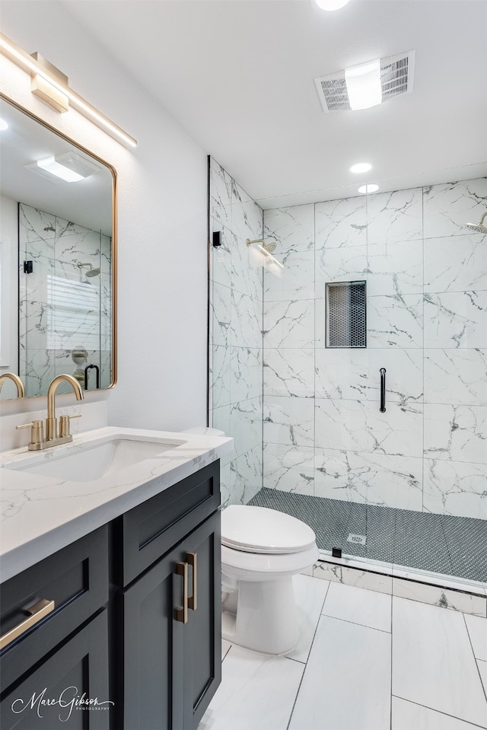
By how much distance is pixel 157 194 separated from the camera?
5.95 feet

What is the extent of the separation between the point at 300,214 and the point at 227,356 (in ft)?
3.83

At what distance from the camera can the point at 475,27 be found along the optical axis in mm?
1403

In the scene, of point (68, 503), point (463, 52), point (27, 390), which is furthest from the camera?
point (463, 52)

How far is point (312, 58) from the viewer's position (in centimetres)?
154

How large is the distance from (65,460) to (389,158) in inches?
94.1

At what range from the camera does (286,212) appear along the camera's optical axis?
2807 mm

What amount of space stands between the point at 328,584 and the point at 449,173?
2537 millimetres

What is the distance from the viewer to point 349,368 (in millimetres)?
2582

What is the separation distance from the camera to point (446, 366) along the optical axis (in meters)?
2.48

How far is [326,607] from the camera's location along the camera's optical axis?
1.89 metres

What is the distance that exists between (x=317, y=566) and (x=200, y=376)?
1239mm

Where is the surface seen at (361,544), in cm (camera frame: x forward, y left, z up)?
(225, -68, -103)

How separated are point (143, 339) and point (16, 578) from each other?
123 centimetres

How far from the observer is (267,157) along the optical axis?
2.32m

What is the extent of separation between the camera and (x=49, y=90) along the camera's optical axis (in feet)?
4.00

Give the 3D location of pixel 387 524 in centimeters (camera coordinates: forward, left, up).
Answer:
(243, -90, -99)

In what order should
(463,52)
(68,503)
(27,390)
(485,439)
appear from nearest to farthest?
(68,503), (27,390), (463,52), (485,439)

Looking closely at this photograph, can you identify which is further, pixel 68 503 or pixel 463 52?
pixel 463 52

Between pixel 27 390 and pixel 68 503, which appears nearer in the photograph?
pixel 68 503

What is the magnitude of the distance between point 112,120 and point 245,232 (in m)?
1.27

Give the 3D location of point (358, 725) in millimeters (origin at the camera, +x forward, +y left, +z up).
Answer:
(1270, -372, -1171)

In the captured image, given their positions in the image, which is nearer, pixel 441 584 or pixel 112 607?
pixel 112 607
